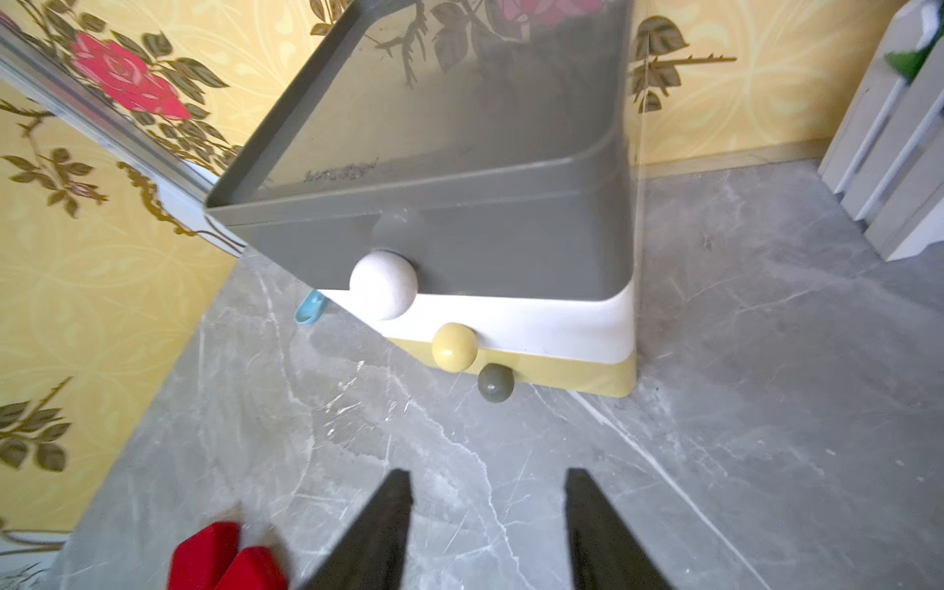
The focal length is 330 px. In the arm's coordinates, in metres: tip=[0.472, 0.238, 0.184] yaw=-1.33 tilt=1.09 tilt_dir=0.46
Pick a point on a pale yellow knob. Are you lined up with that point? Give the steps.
Pale yellow knob: at (454, 340)
Going straight down, the gripper lands at: (582, 514)
Offset right in the image ≈ -0.044 m
Offset up in the image ≈ 0.079 m
Image right, in the arm's axes = (cos(yaw), sin(yaw)) = (cos(-1.33), sin(-1.33)) = (0.238, -0.971)
Image up, in the arm's axes = (-sin(yaw), cos(yaw)) = (0.971, 0.238)
Move = offset right × image right + offset up × image up = -0.044 × (0.238, -0.971) + 0.079 × (0.971, 0.238) = (0.066, 0.062) m
Goal = tip + move = (0.472, 0.238) + (0.066, 0.062) = (0.538, 0.300) m
Distance to move = √(0.066² + 0.062²) = 0.091 m
Lined up (within 0.02 m)? 0.091 ≥ 0.02, so no
